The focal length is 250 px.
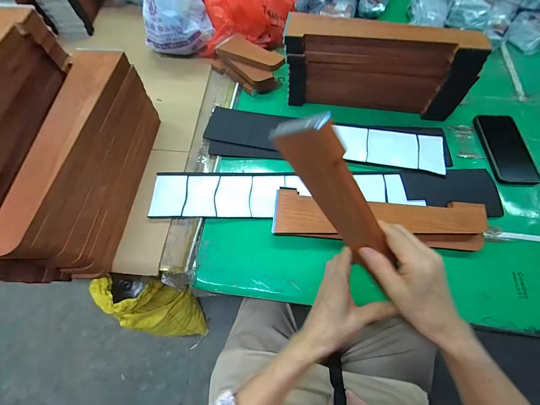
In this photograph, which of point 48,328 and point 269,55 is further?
point 48,328

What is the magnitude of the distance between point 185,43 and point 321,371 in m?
0.777

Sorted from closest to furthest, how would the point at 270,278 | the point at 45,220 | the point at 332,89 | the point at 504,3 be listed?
the point at 45,220 → the point at 270,278 → the point at 332,89 → the point at 504,3

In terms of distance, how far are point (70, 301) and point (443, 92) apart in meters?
1.443

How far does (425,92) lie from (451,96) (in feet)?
0.154

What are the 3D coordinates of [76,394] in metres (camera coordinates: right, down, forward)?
(-0.727, 0.724, 0.928)

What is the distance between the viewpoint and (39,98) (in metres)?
0.369

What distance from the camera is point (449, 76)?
0.474 meters

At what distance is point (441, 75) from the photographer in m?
0.479

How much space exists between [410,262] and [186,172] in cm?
42.7

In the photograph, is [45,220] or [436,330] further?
[45,220]

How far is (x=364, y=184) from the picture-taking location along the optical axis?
1.615 feet

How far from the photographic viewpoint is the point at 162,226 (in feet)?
1.526

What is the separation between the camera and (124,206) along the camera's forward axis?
46.2 centimetres

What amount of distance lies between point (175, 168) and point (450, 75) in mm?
562

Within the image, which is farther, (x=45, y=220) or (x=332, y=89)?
(x=332, y=89)

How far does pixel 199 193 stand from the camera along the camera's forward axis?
485 mm

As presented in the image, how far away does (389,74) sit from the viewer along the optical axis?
20.19 inches

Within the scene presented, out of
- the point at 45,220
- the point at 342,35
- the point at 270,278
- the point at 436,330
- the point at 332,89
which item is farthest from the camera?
the point at 332,89

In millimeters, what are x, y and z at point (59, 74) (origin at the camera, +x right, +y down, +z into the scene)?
(-336, -204, 397)

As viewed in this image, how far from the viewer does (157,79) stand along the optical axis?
62.9cm

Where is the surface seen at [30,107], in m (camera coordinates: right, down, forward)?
(-0.343, -0.135, 0.355)

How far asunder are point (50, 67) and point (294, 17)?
0.418 meters
